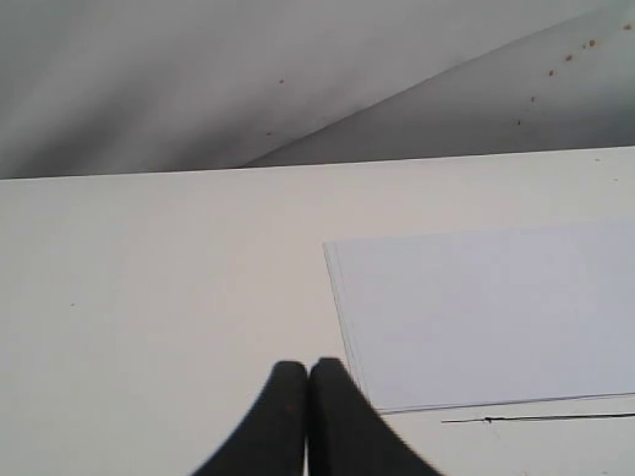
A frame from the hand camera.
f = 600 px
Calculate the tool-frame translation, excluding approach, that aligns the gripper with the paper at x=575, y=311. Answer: 19.9 cm to the right / 11.6 cm down
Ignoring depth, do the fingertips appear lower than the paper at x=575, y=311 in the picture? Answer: yes
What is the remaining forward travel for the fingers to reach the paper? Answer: approx. 30.6 cm
